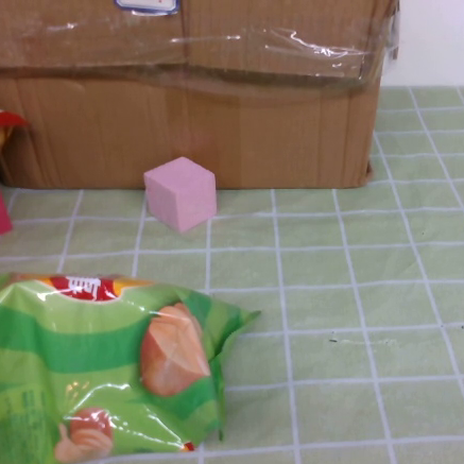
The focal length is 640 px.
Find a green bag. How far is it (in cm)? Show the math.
Pixel: (86, 366)
Edges: (113, 277), (113, 454)
Size in the image = 454 - 277 = 177 px
Physical size ≈ 9.0 cm
Distance = focal length * physical size / size in the image = 640 * 9.0 / 177 = 32.5 cm
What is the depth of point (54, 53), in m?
0.42
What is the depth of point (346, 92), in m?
0.46
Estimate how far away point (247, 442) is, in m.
0.34
